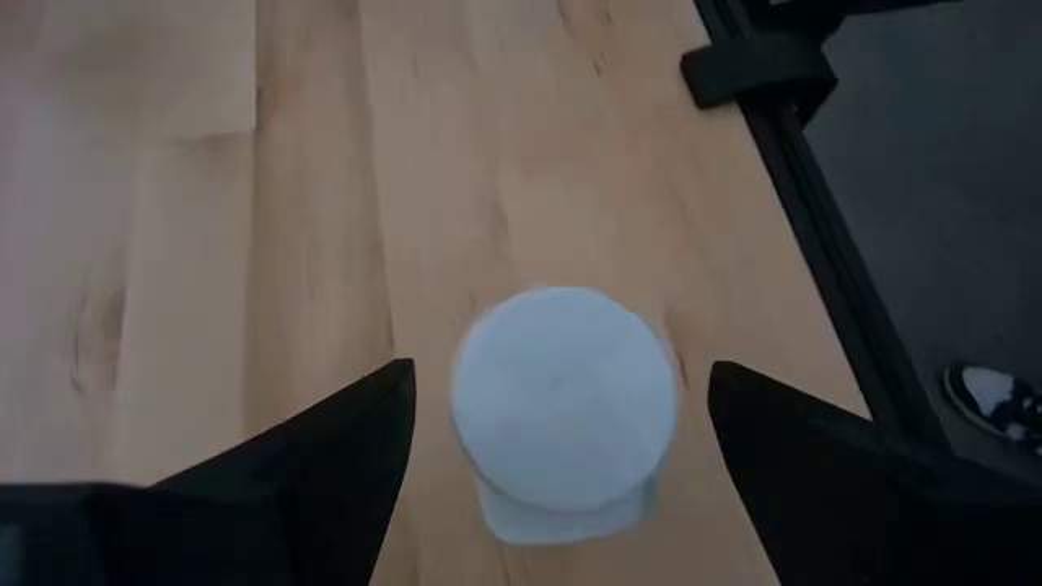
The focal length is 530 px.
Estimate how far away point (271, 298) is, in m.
0.184
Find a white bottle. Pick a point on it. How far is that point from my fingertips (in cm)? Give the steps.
Where the fingertips would meet: pixel (573, 389), depth ~ 11.0 cm
White bottle: pixel (560, 399), depth ~ 8.7 cm
Ahead = object depth - fingertip depth = 8.7 - 11.0 = -2.3 cm
Right of the fingertips ~ -0.4 cm
Down from the fingertips ~ -0.2 cm
Straight-line distance = sqrt(ahead**2 + right**2 + down**2) = sqrt((-2.3)**2 + (-0.4)**2 + (-0.2)**2) = 2.3 cm
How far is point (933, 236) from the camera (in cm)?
114.1
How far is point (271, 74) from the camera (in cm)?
22.1
